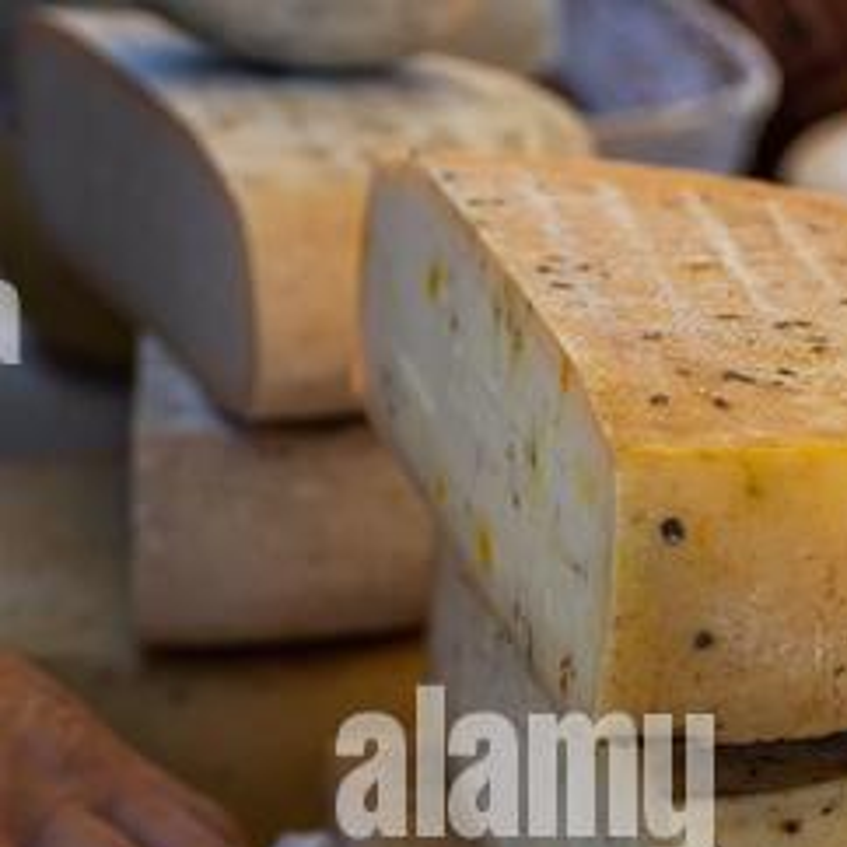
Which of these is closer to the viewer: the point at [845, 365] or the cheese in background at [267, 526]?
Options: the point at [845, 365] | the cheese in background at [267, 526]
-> the point at [845, 365]
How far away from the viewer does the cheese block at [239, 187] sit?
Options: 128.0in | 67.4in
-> 67.4in
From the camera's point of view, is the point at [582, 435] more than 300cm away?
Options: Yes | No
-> No
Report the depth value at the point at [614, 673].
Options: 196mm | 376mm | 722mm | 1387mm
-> 1387mm
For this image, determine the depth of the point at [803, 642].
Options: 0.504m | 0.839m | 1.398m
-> 1.398m
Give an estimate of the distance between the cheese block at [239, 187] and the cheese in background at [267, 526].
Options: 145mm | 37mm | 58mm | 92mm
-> 145mm
